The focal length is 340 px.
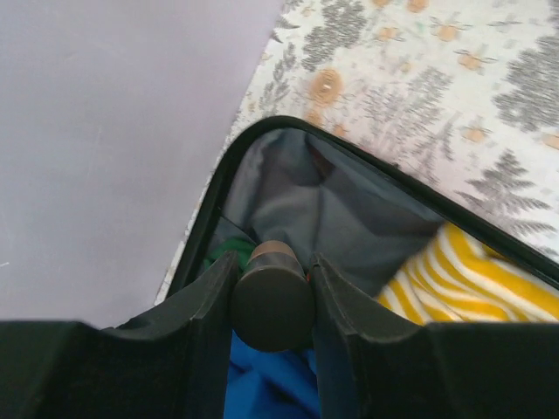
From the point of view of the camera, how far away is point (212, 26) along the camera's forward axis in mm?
362

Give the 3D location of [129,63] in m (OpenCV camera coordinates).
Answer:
(-0.147, -0.147, 0.326)

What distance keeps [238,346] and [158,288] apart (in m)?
0.35

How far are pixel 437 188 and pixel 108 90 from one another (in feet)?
1.07

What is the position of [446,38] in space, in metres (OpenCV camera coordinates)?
(0.146, -0.156, 0.298)

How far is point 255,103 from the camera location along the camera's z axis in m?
0.44

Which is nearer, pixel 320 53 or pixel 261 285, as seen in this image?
pixel 261 285

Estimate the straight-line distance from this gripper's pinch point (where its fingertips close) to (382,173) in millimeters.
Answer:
119

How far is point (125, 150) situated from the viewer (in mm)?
383

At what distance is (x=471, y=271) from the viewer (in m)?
0.20

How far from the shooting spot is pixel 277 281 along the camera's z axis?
0.360 ft

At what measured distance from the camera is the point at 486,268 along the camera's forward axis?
0.646 feet

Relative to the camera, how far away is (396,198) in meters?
0.24

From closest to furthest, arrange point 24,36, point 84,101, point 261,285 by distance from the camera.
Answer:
1. point 261,285
2. point 24,36
3. point 84,101

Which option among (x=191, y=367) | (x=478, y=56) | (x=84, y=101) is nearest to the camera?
(x=191, y=367)

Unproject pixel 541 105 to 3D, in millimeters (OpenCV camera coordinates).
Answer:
(202, -85, 261)

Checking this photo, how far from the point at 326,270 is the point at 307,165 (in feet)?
0.71

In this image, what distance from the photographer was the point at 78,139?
337 mm

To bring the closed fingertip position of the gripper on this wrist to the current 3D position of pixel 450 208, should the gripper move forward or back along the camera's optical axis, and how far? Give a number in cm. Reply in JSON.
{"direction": "forward", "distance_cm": 5.1}

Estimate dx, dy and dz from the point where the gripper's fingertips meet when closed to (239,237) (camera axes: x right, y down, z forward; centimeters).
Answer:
(-4.1, 0.6, 21.3)

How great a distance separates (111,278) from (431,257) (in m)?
0.46

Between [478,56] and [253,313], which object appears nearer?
[253,313]

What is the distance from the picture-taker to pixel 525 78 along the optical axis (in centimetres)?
26.6

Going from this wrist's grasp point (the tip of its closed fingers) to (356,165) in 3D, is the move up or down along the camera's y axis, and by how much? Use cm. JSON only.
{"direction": "up", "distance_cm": 5.5}

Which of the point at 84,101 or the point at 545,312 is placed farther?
the point at 84,101

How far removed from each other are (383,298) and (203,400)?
212mm

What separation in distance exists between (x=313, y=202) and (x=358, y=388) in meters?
0.31
